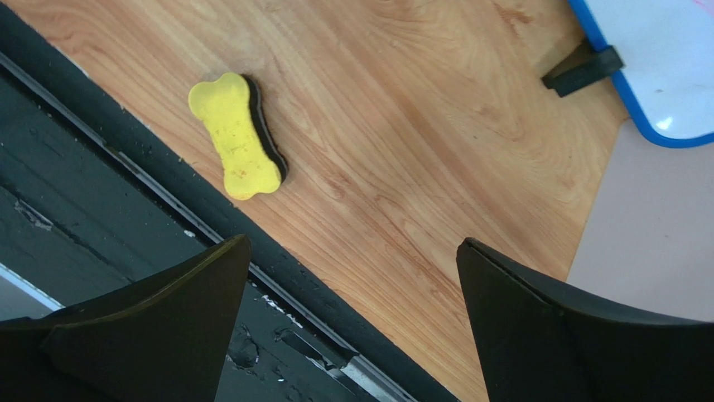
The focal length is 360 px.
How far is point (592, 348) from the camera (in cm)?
6.1
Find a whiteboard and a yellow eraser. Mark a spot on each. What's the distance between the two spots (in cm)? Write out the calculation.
Whiteboard: pixel (658, 31), depth: about 17.0 cm
Yellow eraser: pixel (224, 99), depth: about 20.3 cm
Offset in the image plane: about 21.9 cm
Depth offset = 20.3 - 17.0 = 3.3 cm
Distance = sqrt(offset in the image plane^2 + depth offset^2) = sqrt(21.9^2 + 3.3^2) = 22.1 cm
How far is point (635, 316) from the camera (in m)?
0.063
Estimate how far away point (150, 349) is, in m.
0.075
